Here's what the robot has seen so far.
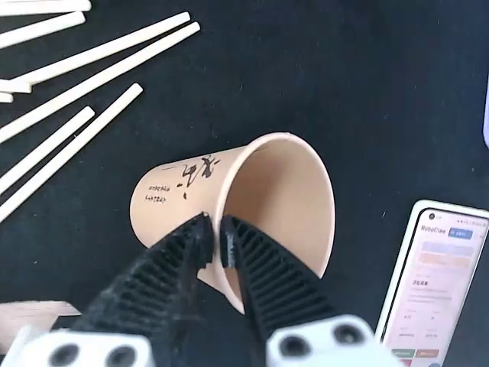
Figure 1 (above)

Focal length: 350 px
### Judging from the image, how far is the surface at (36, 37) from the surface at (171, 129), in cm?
about 8.0 centimeters

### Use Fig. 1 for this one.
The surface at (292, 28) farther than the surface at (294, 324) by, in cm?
about 11.9 centimeters

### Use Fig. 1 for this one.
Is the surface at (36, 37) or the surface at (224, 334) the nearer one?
the surface at (36, 37)

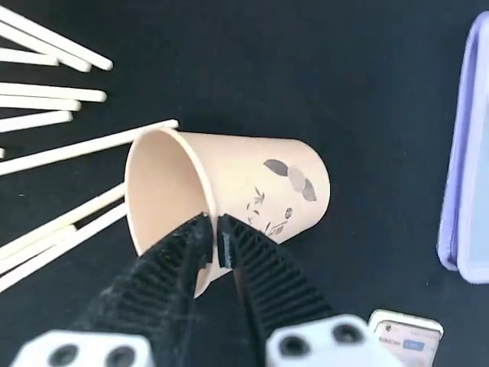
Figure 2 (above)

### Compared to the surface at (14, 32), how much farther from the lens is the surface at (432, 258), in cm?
about 10.9 centimeters

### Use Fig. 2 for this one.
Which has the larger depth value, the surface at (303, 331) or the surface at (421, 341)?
the surface at (421, 341)

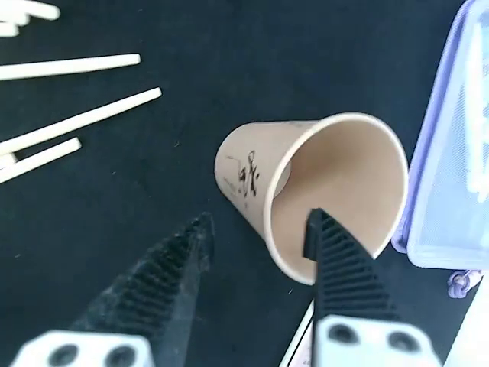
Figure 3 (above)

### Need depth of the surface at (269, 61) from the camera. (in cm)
about 20.7 centimeters

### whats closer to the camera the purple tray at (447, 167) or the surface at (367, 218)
the surface at (367, 218)

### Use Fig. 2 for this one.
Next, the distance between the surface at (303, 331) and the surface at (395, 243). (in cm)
about 20.8 centimeters

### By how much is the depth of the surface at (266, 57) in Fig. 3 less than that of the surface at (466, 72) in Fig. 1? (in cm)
3.4 centimeters

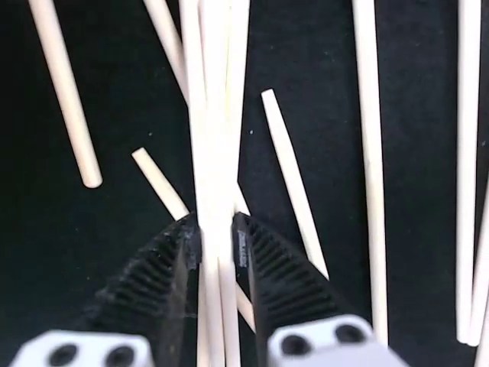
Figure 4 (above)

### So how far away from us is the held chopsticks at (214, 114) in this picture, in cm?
about 11.3 centimeters

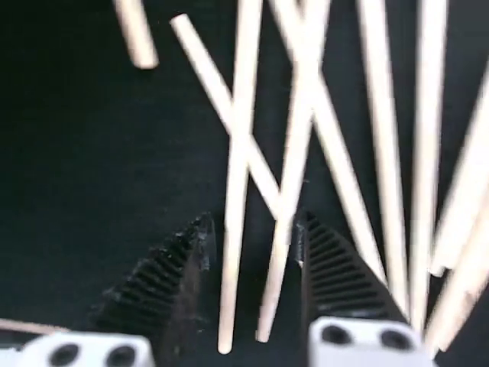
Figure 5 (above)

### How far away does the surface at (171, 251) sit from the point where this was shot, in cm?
about 10.8 centimeters

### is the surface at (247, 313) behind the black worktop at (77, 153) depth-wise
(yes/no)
yes

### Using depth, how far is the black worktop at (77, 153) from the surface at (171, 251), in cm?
about 4.7 centimeters

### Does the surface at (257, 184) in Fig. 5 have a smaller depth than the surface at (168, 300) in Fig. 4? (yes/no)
no

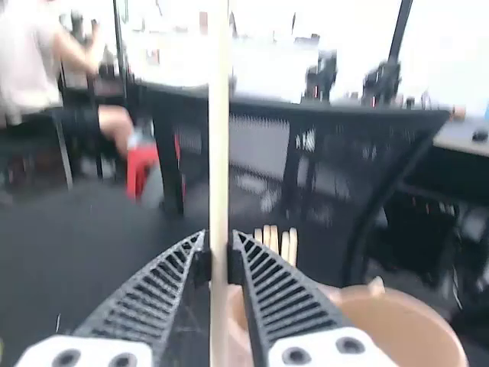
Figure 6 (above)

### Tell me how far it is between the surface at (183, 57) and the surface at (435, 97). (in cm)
about 175.5 centimeters

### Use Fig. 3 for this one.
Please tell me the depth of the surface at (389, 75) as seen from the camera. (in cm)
about 24.2 centimeters

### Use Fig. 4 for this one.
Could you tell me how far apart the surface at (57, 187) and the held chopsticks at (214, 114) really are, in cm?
about 5.9 centimeters

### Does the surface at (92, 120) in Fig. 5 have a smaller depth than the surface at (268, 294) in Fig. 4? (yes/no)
no

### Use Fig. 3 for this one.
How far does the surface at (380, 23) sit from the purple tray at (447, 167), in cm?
about 12.9 centimeters

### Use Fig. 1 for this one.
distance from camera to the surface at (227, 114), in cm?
about 20.7 centimeters

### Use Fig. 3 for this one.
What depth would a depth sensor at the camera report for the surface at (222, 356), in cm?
about 24.4 centimeters

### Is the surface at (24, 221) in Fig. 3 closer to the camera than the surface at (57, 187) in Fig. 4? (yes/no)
no

